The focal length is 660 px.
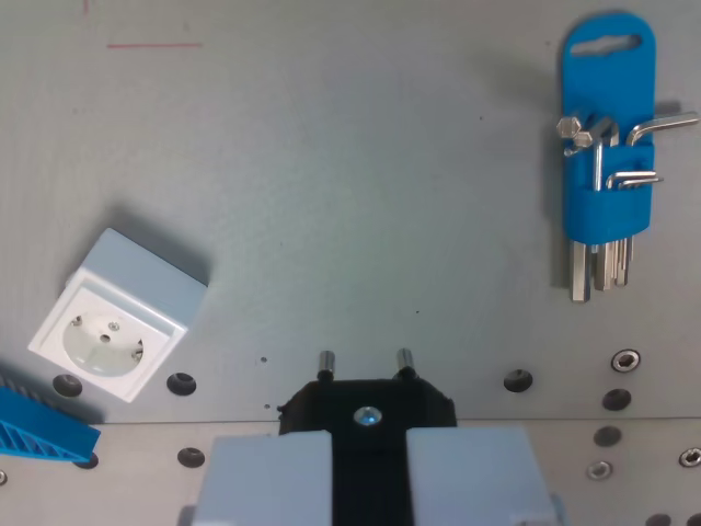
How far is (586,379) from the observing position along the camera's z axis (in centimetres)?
41.3

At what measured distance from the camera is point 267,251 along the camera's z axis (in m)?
0.374

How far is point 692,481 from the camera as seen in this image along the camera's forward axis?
45.2 cm

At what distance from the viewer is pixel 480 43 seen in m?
0.324

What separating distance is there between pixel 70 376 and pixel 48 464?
0.250ft

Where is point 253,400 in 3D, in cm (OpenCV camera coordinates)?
(-5.7, 8.2, 42.2)

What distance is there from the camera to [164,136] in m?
0.345

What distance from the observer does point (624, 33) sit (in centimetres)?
31.8

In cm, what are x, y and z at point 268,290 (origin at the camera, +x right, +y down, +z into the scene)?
(-4.4, 1.3, 38.5)

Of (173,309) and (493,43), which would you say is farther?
(173,309)

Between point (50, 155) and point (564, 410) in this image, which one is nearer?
point (50, 155)

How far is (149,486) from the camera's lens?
0.458m

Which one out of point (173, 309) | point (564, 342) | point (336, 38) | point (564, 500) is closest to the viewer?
point (336, 38)

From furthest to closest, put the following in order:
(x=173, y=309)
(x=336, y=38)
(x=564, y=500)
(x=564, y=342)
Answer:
(x=564, y=500)
(x=564, y=342)
(x=173, y=309)
(x=336, y=38)

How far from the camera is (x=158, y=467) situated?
1.474 ft

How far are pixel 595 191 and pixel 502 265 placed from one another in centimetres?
6.7

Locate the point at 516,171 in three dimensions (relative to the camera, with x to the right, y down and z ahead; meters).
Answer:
(0.088, -0.050, 0.352)

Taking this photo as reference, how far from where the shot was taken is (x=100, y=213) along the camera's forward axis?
365mm

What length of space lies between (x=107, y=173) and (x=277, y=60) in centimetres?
10.7

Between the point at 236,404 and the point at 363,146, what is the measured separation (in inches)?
7.25

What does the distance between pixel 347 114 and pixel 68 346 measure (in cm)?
18.4

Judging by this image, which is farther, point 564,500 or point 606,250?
point 564,500

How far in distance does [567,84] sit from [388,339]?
169mm
